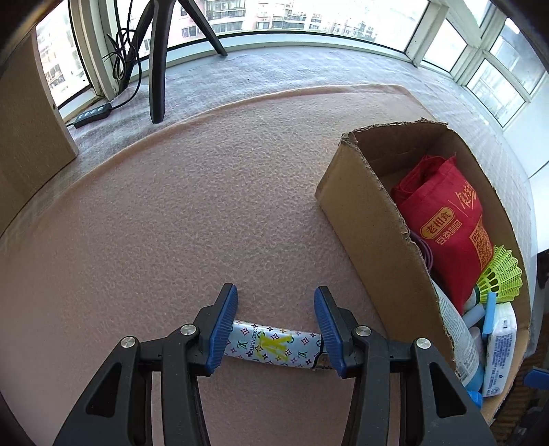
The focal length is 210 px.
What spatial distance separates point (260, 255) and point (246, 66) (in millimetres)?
282

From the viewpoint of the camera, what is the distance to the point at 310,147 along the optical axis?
0.178m

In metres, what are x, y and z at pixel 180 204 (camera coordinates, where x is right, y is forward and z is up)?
(-0.070, 0.143, 0.021)

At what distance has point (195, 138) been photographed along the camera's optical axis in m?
0.168

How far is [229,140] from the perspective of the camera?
0.558 ft

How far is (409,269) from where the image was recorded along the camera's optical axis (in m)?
0.085

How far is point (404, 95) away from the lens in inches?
10.90

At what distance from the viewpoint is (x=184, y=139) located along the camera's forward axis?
0.166 meters

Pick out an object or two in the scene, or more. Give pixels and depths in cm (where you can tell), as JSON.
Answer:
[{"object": "wooden panel", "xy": [27, 113]}, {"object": "power strip", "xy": [92, 114]}, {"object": "yellow shuttlecock", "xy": [502, 274]}, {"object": "black tripod leg", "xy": [158, 65]}, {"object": "patterned white lighter", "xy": [274, 345], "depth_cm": 10.8}, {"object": "red bag", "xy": [450, 223], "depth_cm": 11.6}]

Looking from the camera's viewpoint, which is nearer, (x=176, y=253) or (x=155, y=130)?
(x=176, y=253)

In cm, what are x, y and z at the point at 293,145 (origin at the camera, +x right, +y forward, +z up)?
(1.6, 17.7, 8.0)

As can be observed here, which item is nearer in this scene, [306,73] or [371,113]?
[371,113]

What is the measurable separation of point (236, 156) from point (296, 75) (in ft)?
0.632

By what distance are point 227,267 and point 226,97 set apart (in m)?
0.190

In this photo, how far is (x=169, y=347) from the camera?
0.215 feet

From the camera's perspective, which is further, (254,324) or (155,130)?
(155,130)

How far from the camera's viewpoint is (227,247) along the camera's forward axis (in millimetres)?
136

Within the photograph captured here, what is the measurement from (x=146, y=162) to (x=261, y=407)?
0.208 m
